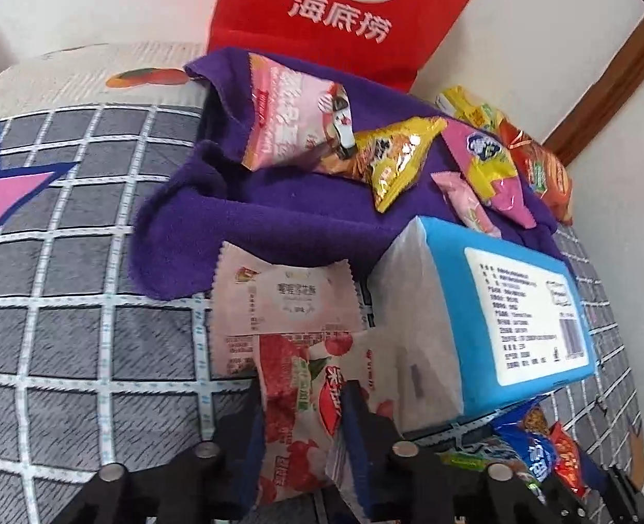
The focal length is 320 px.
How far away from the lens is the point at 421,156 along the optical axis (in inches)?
7.09

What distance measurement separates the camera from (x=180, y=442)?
9.9cm

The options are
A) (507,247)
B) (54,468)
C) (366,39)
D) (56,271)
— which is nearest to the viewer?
(54,468)

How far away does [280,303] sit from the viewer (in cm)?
12.9

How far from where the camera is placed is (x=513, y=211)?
276mm

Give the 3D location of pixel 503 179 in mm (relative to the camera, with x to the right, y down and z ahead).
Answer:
(177, -86, 270)

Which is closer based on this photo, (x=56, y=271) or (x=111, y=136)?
(x=56, y=271)

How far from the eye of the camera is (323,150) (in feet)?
0.607

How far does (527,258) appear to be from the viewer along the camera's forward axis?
161 millimetres

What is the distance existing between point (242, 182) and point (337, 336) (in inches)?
4.05

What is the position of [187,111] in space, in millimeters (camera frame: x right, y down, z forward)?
(-99, -119, 210)

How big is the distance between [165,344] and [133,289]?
30mm

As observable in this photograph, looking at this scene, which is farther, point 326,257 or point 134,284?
point 326,257

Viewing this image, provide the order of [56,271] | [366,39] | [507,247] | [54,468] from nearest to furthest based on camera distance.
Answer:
1. [54,468]
2. [56,271]
3. [507,247]
4. [366,39]

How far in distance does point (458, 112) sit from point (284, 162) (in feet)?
1.122

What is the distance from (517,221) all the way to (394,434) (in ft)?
0.925

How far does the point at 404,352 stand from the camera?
0.135m

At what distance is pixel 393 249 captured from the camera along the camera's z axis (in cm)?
15.4

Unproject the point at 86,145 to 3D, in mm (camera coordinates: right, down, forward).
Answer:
(-151, -84, 158)

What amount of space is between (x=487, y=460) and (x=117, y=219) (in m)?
0.212

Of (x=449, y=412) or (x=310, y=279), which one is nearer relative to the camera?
(x=449, y=412)

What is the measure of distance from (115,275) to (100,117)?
0.459ft

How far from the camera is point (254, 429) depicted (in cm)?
8.2
